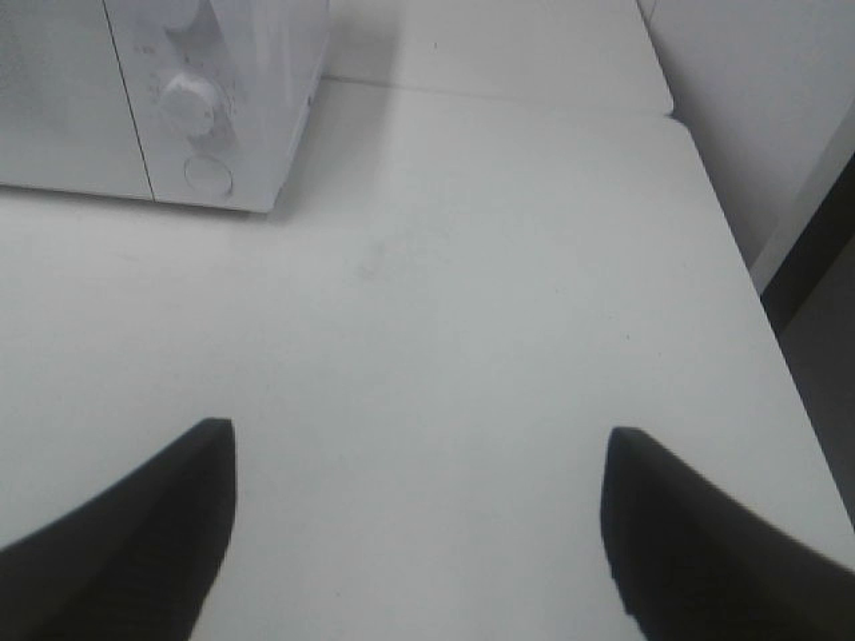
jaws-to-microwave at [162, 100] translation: left by 0.168m, up by 0.034m, forward by 0.364m
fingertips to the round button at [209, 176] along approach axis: 0.407m
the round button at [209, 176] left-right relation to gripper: left
